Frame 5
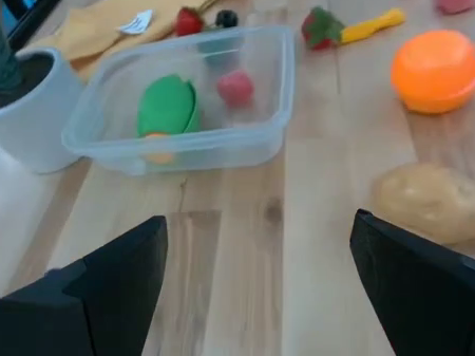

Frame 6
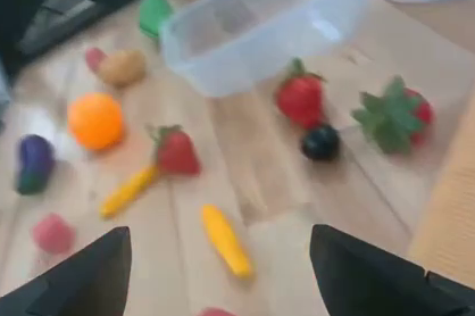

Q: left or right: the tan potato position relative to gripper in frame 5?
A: right
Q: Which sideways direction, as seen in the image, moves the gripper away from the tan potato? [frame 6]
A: right
